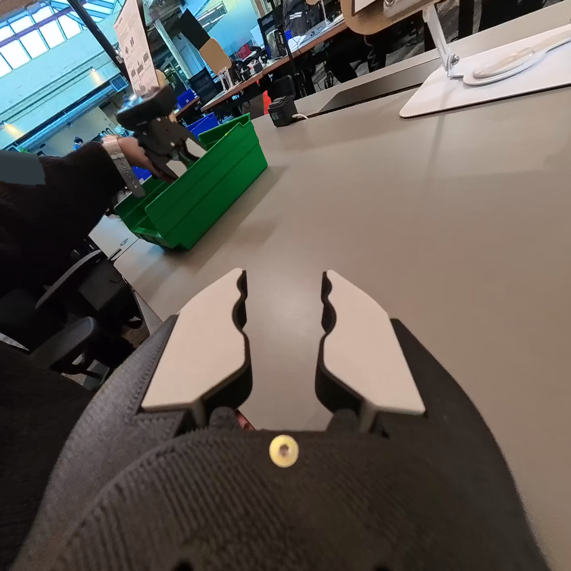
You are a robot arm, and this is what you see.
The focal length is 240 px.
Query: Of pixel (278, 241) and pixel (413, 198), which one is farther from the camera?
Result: pixel (278, 241)
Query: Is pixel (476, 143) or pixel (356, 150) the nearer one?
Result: pixel (476, 143)
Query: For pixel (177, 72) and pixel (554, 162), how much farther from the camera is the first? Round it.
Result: ~461 centimetres
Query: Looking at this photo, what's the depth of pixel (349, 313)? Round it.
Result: ~10 centimetres
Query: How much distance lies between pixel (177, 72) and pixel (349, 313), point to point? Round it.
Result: ~676 centimetres
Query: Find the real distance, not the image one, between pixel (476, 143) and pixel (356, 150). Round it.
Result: ~17 centimetres
